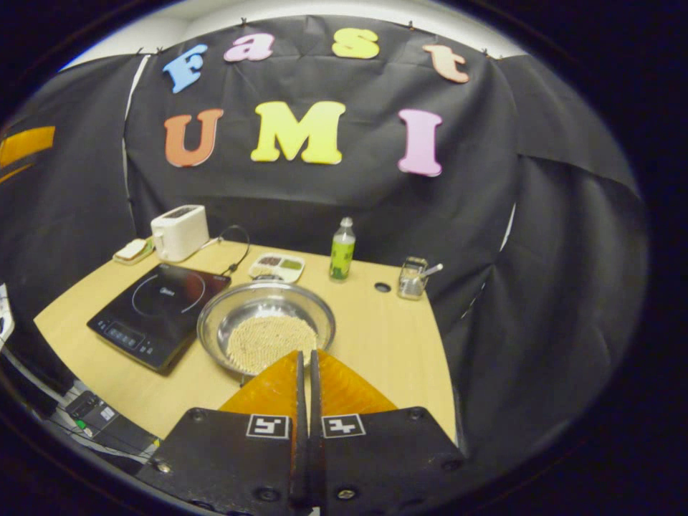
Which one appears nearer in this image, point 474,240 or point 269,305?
point 269,305

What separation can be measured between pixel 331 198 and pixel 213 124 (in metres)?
0.609

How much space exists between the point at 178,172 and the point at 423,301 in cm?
111.1

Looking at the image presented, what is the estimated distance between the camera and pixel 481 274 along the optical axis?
935mm

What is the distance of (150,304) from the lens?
0.378 m

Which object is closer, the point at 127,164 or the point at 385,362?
the point at 385,362

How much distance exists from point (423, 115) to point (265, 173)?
67.1cm

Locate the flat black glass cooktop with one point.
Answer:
[158,304]

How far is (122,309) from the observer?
0.327 metres

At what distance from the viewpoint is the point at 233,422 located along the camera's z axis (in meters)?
0.054

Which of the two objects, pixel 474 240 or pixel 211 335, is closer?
pixel 211 335

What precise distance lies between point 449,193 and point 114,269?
1298mm

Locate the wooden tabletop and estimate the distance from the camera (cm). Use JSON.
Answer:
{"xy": [388, 337], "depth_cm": 50.8}

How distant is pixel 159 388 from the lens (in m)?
0.250

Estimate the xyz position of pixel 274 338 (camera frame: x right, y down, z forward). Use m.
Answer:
(-0.144, 0.199, 0.452)

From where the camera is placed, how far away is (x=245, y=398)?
0.257 feet

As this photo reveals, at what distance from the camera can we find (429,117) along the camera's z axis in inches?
26.42

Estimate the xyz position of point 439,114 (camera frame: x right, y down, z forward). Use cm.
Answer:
(39.5, -60.8, 65.9)

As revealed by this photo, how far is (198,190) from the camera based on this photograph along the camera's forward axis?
2.613 ft
